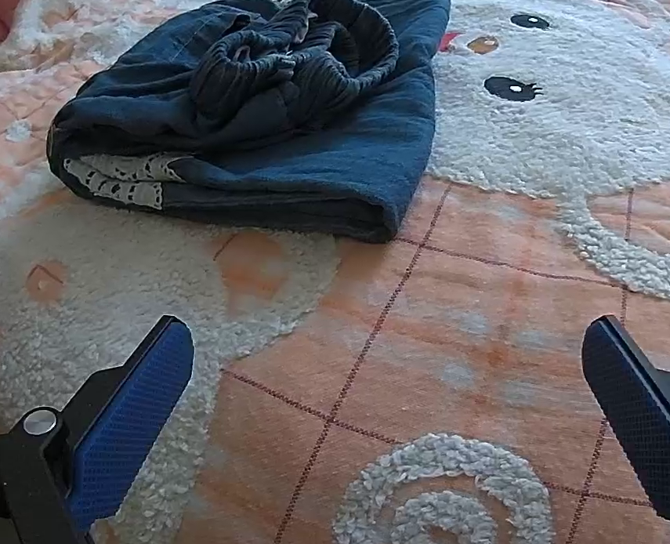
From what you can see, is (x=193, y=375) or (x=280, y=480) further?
(x=193, y=375)

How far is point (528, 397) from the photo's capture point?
0.140m

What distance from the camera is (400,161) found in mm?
190

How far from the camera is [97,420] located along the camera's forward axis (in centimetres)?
7.5

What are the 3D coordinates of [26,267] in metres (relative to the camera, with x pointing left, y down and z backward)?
(0.154, 0.004, -0.206)

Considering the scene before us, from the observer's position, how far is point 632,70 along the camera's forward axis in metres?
0.257

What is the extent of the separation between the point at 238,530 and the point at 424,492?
0.059 meters

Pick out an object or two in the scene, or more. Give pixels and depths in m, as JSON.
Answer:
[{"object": "blanket", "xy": [541, 318], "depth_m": 0.155}, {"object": "pants", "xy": [259, 114], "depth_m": 0.209}]

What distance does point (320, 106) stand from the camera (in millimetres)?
216

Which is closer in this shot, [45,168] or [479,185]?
[479,185]

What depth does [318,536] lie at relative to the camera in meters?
0.131

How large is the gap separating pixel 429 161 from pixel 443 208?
0.104 feet

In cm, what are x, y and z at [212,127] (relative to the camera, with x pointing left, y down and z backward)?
(5.6, -6.4, -20.7)

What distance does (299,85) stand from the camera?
208 mm

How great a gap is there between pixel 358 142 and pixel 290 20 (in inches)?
3.10

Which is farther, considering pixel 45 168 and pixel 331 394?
pixel 45 168

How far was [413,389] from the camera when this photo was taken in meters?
0.150
